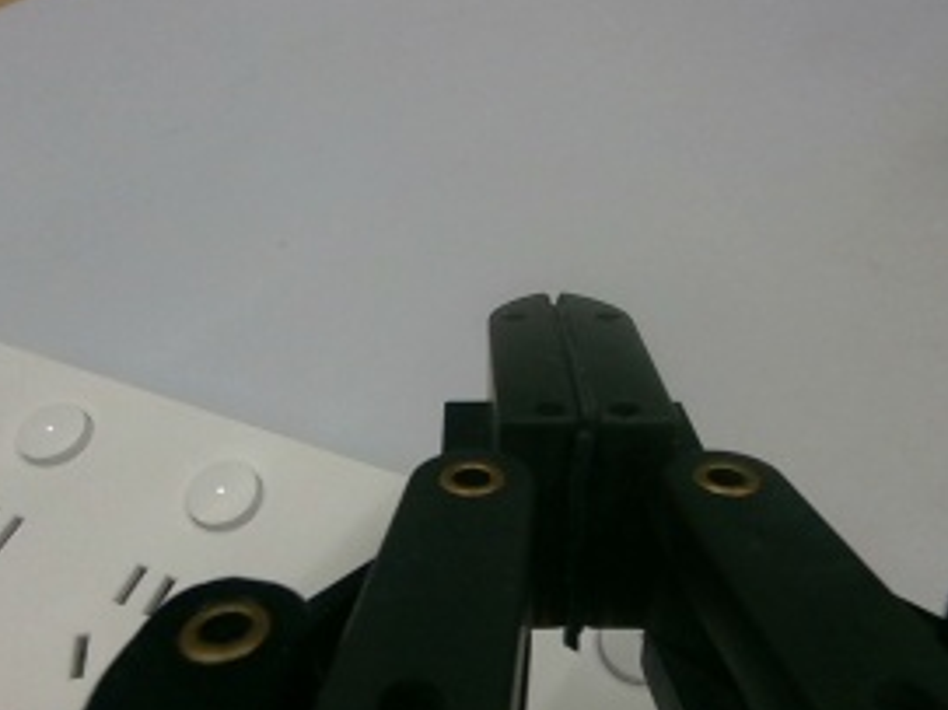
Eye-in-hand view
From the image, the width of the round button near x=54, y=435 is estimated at 15 millimetres.
